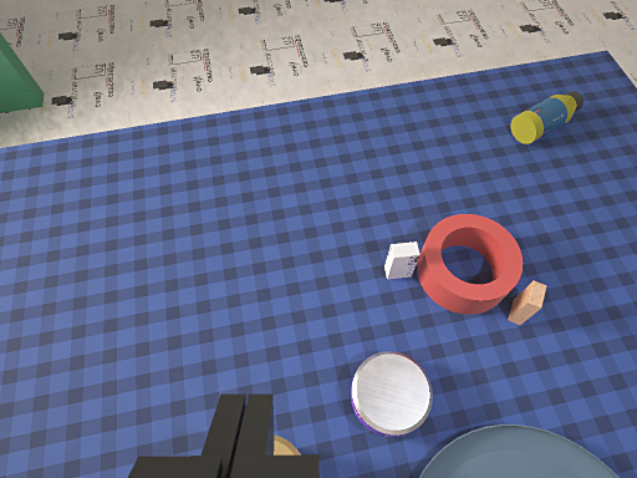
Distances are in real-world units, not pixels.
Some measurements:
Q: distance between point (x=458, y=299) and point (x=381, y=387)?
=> Around 13.6 cm
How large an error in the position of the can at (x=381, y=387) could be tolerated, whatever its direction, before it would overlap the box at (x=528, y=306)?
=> Around 13.2 cm
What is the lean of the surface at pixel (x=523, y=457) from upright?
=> Around 89°
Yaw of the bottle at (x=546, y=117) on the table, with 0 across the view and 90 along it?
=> Around 32°
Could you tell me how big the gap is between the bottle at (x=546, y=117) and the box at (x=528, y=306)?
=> Around 24.8 cm
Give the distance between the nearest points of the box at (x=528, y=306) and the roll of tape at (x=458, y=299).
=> Around 1.2 cm
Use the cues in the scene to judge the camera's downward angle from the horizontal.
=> Around 61°
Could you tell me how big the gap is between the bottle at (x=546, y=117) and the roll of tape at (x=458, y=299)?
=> Around 17.9 cm
